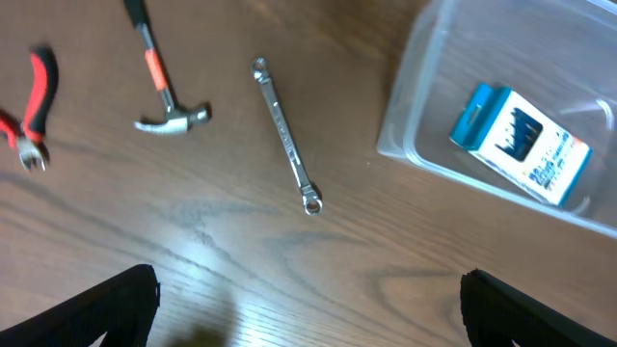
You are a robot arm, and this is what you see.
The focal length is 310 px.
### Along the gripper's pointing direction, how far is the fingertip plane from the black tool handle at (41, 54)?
226 millimeters

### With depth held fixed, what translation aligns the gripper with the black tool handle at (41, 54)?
241 millimeters left; 46 millimeters up

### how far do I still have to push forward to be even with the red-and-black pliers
196 millimeters

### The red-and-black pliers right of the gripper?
No

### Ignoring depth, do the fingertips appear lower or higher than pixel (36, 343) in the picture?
Higher

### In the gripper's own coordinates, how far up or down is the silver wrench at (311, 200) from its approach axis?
95 millimeters down

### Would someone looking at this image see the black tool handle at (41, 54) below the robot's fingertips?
No

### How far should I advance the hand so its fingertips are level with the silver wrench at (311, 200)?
207 millimeters

